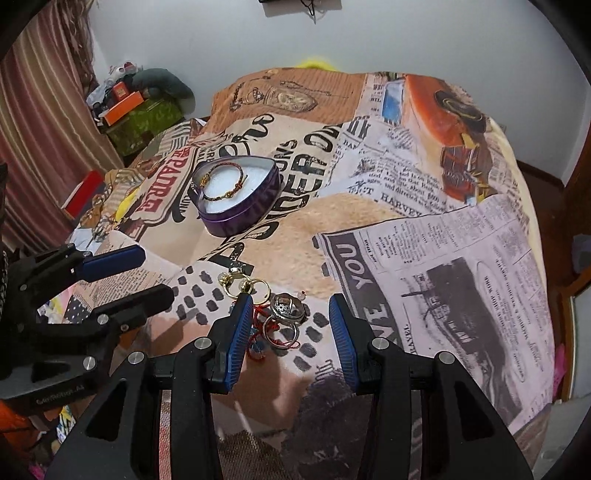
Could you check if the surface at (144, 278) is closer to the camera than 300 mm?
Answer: Yep
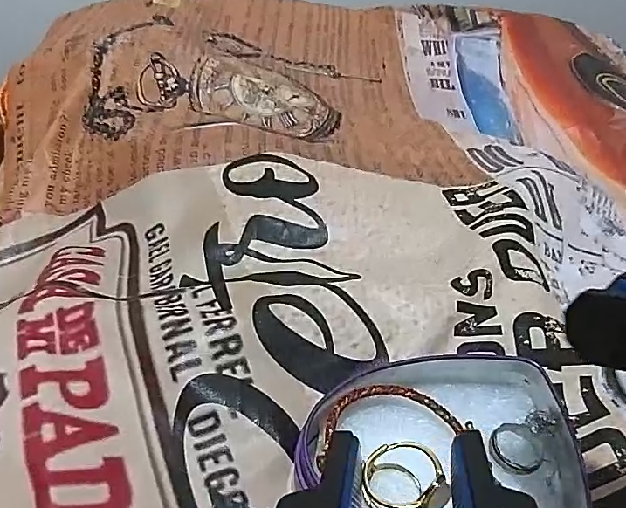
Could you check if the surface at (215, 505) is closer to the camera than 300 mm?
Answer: Yep
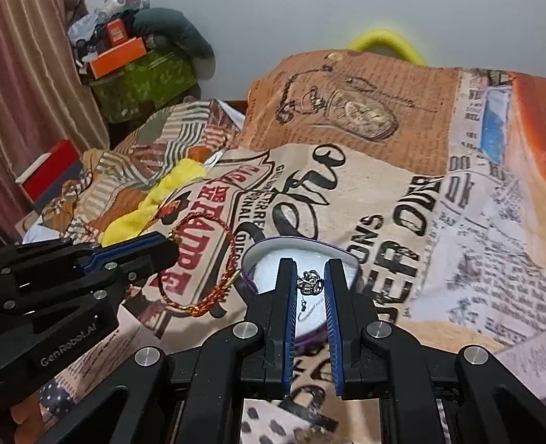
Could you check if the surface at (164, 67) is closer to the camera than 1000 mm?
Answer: Nope
